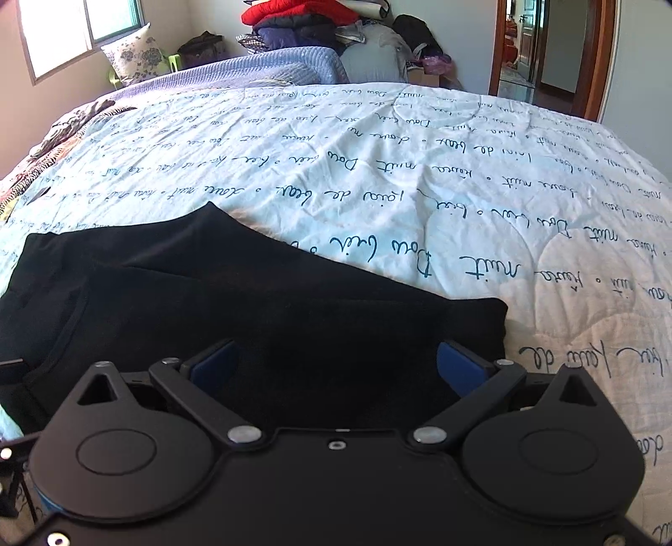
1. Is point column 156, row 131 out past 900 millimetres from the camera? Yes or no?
No.
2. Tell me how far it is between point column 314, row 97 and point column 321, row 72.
Straight line: 52.9 centimetres.
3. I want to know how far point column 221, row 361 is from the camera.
I'd estimate 11.2 centimetres.
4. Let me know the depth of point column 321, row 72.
Depth: 86.5 centimetres.
